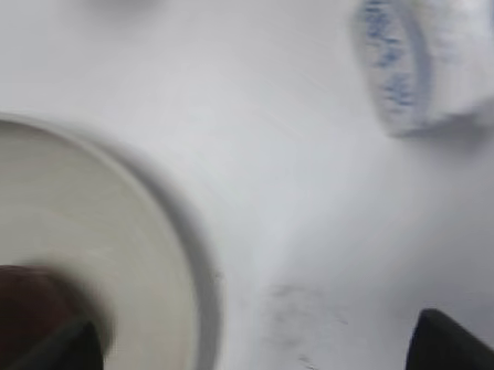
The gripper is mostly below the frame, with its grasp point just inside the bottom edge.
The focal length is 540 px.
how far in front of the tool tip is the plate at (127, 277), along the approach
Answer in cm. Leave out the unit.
13.9

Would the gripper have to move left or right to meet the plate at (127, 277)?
left

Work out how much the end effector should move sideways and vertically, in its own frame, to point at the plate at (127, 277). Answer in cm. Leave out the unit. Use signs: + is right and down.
[-6.1, 5.2]

